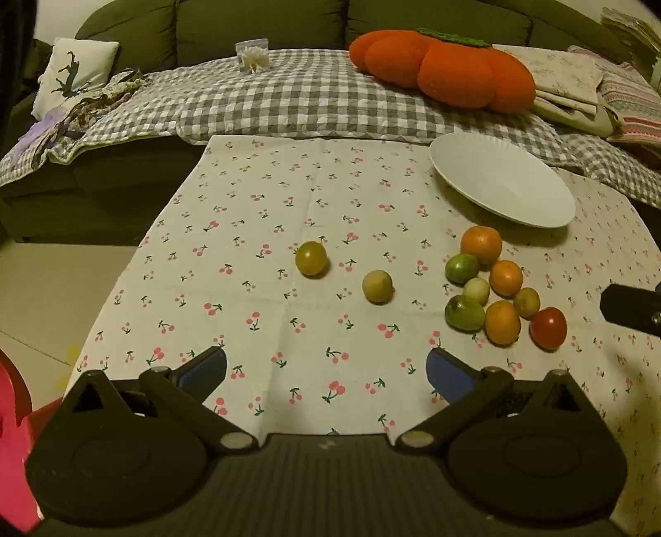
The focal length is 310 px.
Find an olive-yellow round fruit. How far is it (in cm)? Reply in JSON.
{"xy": [310, 256], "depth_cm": 26.7}
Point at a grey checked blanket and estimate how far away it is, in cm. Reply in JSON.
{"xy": [313, 92], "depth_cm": 43.0}
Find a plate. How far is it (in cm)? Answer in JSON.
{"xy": [496, 174], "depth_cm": 38.0}
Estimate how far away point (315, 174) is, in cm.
38.1
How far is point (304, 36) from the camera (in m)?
0.709
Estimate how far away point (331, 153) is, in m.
0.415
